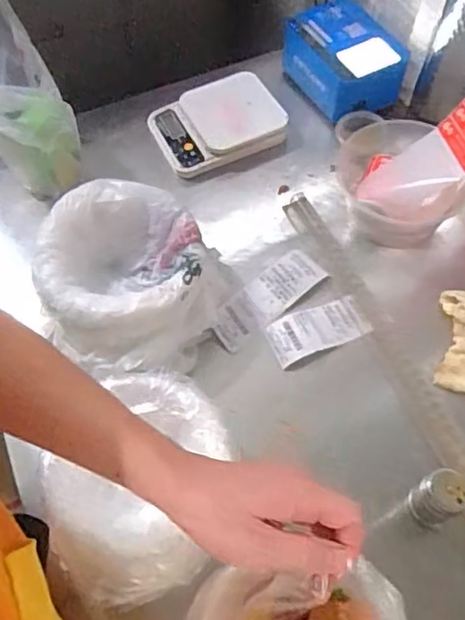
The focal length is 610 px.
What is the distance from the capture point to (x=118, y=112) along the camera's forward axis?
90.7cm

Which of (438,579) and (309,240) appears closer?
(438,579)

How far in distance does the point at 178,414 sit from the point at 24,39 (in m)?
0.50

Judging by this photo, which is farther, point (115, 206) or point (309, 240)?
point (309, 240)

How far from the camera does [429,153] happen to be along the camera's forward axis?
76.1 centimetres

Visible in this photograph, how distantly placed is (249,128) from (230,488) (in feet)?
1.89

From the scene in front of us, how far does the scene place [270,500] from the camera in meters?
0.42

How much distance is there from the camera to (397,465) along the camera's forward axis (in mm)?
693

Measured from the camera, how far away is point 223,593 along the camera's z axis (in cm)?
54.2

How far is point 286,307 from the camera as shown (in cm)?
77.0

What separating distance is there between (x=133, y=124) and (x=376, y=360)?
0.49 metres

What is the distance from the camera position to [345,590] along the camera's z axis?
1.685ft

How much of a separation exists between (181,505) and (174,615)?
1.285 ft

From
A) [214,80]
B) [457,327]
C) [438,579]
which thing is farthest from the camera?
[214,80]

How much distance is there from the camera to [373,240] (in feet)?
2.67

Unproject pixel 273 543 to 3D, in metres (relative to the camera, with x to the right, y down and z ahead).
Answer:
(0.026, 0.152, 0.418)

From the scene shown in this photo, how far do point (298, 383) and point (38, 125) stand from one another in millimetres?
433

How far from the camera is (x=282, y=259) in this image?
0.79 meters

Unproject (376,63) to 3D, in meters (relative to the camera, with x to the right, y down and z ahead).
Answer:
(0.203, -0.350, 0.860)

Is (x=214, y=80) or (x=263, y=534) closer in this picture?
(x=263, y=534)

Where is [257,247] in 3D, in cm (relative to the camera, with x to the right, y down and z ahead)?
(3.3, -8.6, 83.3)

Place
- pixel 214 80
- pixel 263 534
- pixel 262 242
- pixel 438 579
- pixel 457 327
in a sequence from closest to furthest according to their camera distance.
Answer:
pixel 263 534 < pixel 438 579 < pixel 457 327 < pixel 262 242 < pixel 214 80

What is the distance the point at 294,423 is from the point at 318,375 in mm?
65
